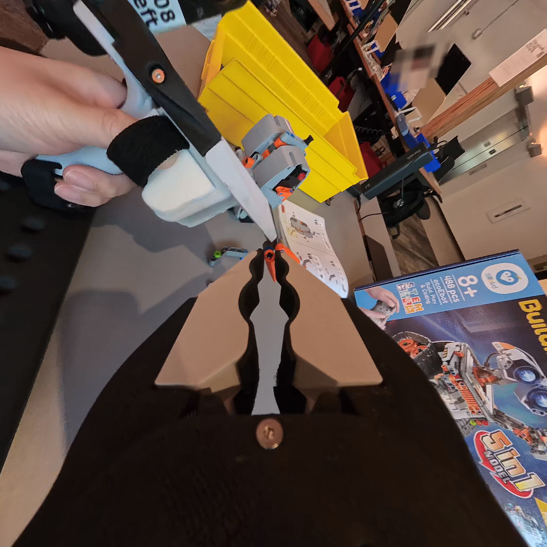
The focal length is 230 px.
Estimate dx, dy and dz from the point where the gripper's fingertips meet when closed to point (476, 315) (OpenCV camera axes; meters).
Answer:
(0.276, 0.069, 0.156)

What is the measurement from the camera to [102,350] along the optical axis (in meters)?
0.170

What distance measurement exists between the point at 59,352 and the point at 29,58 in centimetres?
16.7

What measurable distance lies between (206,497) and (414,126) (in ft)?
10.234

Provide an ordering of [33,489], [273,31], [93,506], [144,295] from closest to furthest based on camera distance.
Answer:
[93,506], [33,489], [144,295], [273,31]

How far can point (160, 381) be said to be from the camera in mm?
65

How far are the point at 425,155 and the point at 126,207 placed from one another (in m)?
0.677

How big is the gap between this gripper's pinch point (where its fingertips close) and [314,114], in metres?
0.495

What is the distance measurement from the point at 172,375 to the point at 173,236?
0.668 ft

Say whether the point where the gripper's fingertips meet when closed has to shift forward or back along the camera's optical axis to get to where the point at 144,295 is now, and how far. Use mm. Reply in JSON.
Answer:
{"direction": "forward", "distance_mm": 49}

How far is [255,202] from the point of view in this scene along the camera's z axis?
5.56 inches

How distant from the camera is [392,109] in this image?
6.797 feet

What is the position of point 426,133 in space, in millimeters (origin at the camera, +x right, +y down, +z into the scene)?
(1919, -1754, 2881)

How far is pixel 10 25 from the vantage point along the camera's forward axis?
1.397ft

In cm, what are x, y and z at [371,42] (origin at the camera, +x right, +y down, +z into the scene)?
(114.9, -270.9, 268.6)

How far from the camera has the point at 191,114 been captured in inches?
4.53

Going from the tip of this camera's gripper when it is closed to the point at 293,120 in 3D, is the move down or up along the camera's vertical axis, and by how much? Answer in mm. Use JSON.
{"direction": "up", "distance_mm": 204}

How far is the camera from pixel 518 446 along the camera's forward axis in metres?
0.256

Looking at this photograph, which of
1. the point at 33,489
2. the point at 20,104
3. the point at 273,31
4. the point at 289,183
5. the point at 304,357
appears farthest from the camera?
the point at 273,31

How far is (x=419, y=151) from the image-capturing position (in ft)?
1.911

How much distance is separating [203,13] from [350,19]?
13.737ft

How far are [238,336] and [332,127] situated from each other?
59.7 centimetres

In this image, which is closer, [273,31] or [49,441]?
[49,441]

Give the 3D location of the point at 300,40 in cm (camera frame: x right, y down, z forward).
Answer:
(43.4, -380.3, 373.8)

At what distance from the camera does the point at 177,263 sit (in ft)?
0.767

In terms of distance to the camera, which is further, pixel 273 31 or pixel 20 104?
pixel 273 31

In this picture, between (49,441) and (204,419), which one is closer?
(204,419)
